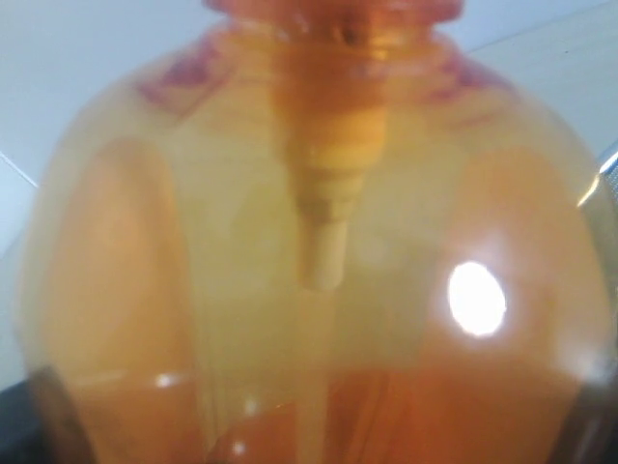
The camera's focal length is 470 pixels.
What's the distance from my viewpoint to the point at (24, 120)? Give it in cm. About 53.8 centimetres from the camera.
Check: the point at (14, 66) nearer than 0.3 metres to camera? No
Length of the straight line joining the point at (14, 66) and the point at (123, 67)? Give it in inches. Roughly 4.8 inches in a straight line.
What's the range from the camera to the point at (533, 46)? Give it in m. Looks like 0.414 metres.
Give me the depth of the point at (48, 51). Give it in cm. I'd say 48.8 centimetres.
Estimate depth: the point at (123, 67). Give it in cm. Approximately 48.1 centimetres.
